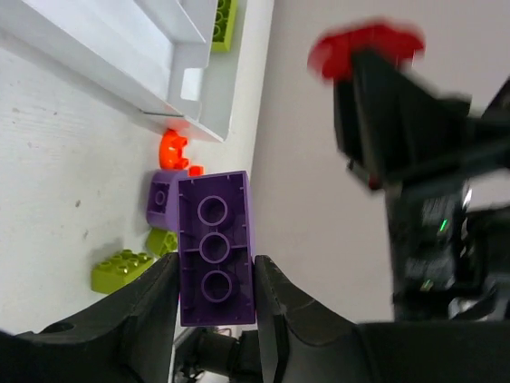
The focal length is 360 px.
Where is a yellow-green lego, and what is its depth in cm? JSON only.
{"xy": [127, 265], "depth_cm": 29.6}
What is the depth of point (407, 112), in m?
0.217
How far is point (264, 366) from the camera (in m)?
0.115
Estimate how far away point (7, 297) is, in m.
0.209
